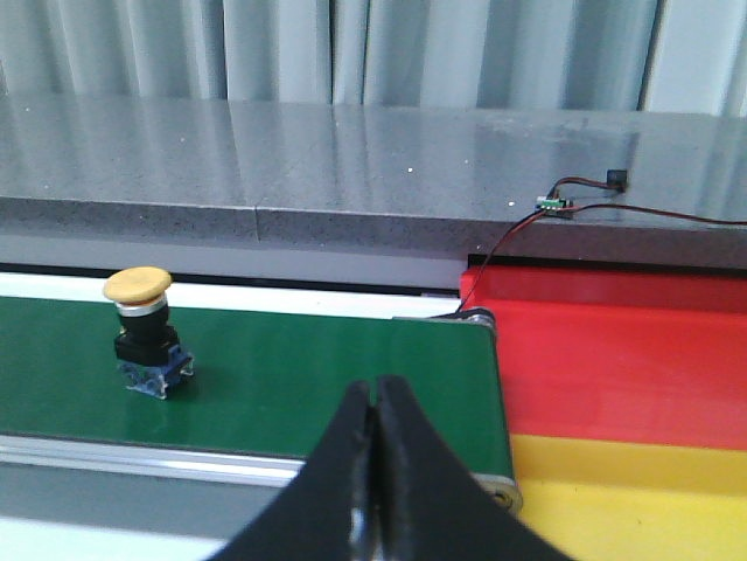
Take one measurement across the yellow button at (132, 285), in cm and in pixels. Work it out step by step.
Physical span ~ 3.6 cm
Endpoints: (105, 285), (168, 285)
Apparent span = 168 - 105 = 63 px
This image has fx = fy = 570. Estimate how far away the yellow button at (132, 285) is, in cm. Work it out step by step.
Distance = focal length * physical span / apparent span = 570 * 3.6 / 63 = 32.6 cm
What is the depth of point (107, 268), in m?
0.657
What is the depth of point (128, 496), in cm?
37.9
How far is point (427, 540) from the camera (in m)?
0.062
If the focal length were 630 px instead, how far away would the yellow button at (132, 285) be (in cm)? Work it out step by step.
Distance = focal length * physical span / apparent span = 630 * 3.6 / 63 = 36.0 cm
